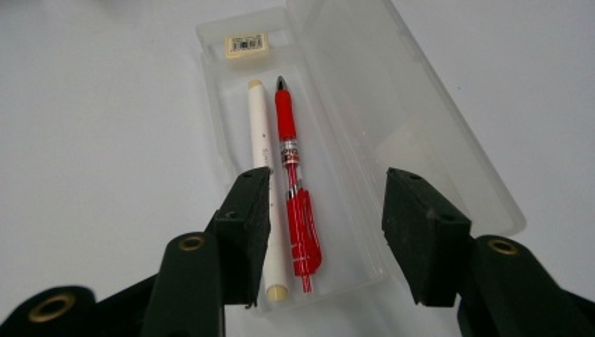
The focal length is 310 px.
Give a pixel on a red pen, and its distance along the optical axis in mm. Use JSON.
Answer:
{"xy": [291, 169], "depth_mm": 192}

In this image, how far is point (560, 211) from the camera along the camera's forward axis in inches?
7.24

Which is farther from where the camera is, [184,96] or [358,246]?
[184,96]

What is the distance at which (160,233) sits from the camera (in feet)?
0.611

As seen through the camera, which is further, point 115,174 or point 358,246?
point 115,174

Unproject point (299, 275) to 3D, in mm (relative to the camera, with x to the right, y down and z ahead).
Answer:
(2, 59, 168)

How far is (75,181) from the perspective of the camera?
20.3cm

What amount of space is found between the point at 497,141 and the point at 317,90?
128mm

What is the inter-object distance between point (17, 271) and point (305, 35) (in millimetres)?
253

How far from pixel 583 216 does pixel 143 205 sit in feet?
0.887

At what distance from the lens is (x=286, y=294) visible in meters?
0.164

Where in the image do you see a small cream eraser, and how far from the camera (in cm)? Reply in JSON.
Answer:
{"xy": [246, 42], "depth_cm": 23.0}

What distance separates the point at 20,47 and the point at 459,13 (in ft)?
1.220

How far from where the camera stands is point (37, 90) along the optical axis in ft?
0.774

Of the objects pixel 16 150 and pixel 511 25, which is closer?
pixel 16 150

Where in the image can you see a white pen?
[263,160]

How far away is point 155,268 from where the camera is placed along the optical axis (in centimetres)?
17.8

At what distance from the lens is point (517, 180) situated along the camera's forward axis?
19.3cm

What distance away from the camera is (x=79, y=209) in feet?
0.637

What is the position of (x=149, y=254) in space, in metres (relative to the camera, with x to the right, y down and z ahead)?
(-0.088, 0.051, 0.181)
